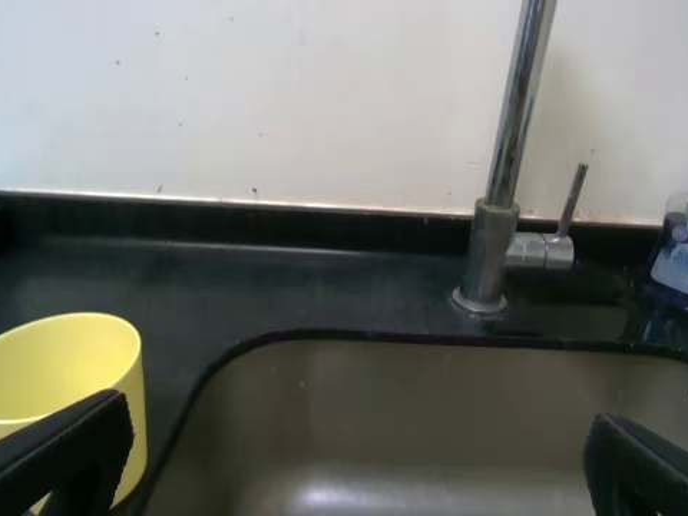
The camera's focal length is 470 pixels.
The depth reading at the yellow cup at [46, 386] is 9.5 inches.
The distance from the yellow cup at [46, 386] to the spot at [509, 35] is 16.4 inches.
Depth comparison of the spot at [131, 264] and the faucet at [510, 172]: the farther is the spot at [131, 264].
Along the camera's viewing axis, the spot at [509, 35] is 15.4 inches out.
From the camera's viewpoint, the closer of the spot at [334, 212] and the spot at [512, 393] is the spot at [512, 393].
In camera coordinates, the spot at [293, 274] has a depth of 16.7 inches.
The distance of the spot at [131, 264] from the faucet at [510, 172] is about 13.3 inches.
